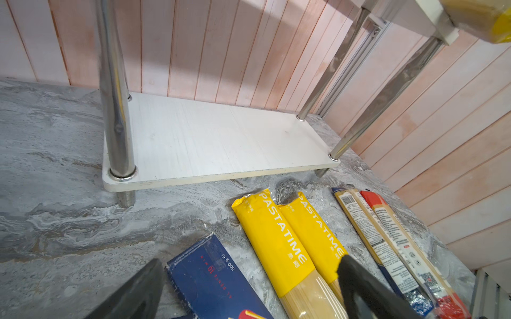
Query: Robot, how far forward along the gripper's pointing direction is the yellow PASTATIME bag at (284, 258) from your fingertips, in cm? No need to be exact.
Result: Roughly 13 cm.
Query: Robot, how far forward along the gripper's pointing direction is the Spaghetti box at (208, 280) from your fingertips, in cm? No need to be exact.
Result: Roughly 7 cm.
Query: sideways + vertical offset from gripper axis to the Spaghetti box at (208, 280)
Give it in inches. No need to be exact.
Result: 2 in left; 5 in down.
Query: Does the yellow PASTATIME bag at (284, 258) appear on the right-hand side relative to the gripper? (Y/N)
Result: Y.
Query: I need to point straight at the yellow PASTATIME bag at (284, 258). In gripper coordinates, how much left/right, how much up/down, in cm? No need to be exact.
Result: 6 cm right; 16 cm down.
